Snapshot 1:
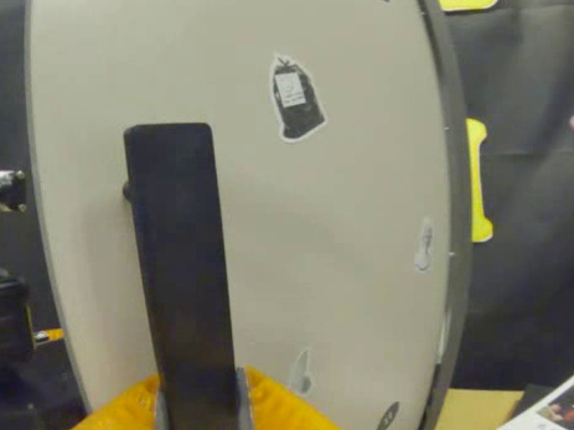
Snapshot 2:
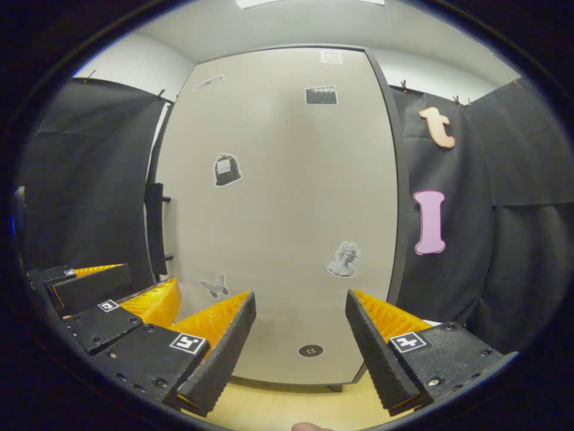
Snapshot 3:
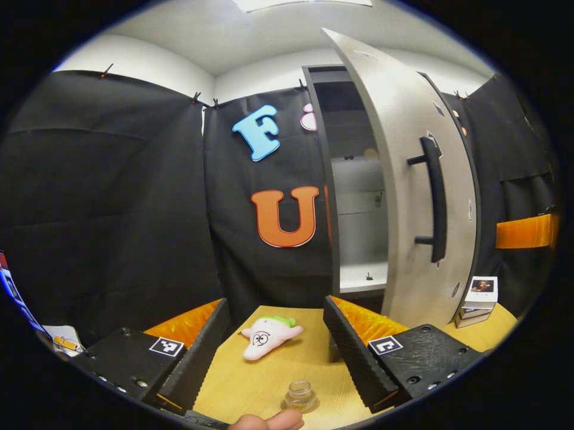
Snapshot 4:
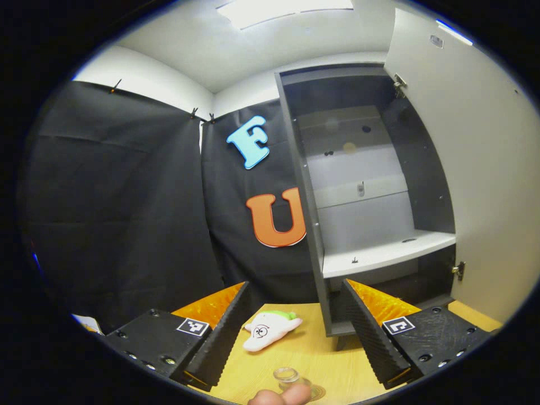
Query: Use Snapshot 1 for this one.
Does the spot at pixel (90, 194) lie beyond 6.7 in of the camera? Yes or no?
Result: no
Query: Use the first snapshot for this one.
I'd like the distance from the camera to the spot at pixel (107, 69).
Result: 5.1 in
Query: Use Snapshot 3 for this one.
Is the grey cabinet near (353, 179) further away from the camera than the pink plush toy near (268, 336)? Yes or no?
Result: yes
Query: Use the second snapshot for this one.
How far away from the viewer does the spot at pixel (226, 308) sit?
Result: 4.5 in
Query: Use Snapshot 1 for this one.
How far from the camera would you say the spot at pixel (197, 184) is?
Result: 4.9 in
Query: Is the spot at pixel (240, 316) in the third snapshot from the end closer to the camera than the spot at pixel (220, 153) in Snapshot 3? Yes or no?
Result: yes
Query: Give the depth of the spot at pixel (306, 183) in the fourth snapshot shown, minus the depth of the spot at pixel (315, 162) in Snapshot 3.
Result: -16.8 in
